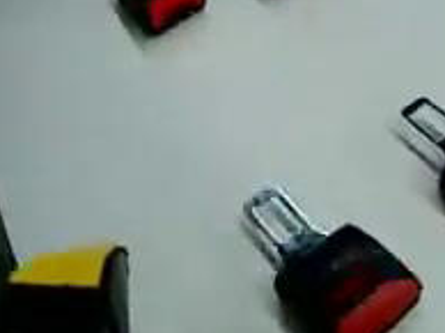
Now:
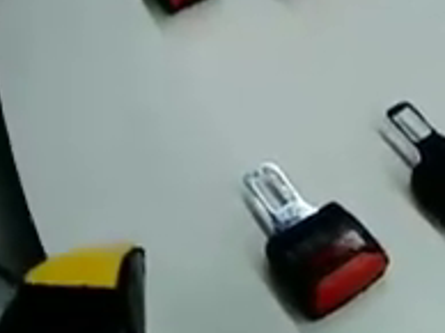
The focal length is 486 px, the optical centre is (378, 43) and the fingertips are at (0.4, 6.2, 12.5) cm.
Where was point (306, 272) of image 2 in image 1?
[325, 309]
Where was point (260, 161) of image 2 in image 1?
[261, 184]
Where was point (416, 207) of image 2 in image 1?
out of view
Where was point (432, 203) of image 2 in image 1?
out of view
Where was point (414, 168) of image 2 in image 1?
[440, 172]
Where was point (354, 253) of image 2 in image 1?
[379, 282]
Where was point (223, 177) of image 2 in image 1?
[223, 204]
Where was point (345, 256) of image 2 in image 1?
[369, 286]
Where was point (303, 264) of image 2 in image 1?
[321, 301]
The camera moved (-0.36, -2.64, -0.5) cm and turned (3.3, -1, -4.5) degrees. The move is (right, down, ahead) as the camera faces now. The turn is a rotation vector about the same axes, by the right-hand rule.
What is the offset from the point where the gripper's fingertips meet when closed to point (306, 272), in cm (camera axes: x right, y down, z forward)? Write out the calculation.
Same point in image 1: (325, 309)
Lens distortion: too large to triangulate
Depth ≈ 20.7 cm
Right of the camera ≈ -3.4 cm
Down from the camera ≈ 10.6 cm
From the fingertips = (right, down, depth) − fingertips = (-3.4, 10.6, 20.7) − (0.4, 6.2, 12.5) = (-3.8, 4.4, 8.2) cm
Would closing now pinch that exact spot? no
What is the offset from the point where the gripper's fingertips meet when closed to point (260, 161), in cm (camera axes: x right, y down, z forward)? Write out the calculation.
Same point in image 1: (261, 184)
Lens distortion: too large to triangulate
Depth ≈ 27.2 cm
Right of the camera ≈ -6.9 cm
Down from the camera ≈ 6.9 cm
From the fingertips = (right, down, depth) − fingertips = (-6.9, 6.9, 27.2) − (0.4, 6.2, 12.5) = (-7.3, 0.7, 14.7) cm
Would closing now pinch that exact spot? no
